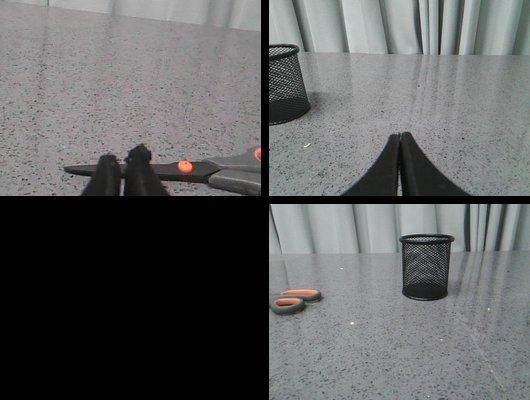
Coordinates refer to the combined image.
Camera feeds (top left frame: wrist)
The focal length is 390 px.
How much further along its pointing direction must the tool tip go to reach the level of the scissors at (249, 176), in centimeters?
12.2

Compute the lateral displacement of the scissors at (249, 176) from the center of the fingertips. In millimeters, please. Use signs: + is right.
86

